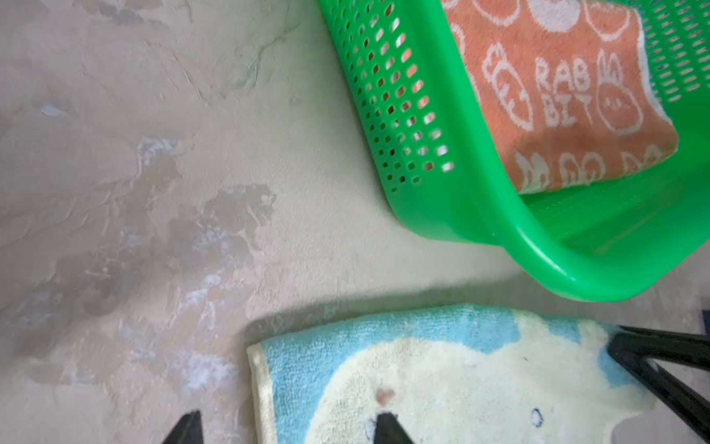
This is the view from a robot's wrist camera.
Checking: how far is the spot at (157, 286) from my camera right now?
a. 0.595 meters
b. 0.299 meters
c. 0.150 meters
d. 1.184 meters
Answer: c
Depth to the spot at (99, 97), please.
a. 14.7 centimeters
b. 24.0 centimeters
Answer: a
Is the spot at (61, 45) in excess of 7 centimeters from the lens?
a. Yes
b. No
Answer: a
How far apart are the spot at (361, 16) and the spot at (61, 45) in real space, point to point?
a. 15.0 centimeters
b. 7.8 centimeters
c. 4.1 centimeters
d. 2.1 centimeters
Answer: a
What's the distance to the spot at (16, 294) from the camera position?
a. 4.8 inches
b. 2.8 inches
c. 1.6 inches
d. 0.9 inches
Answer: a
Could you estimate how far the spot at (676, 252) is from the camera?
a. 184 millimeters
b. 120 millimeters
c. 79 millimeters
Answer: a
